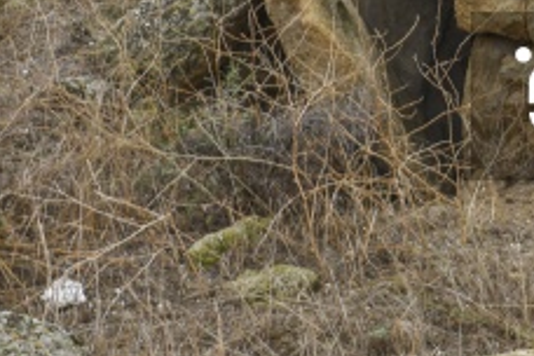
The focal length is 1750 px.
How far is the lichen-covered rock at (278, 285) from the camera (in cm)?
447.3
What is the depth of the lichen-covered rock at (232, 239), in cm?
472.9
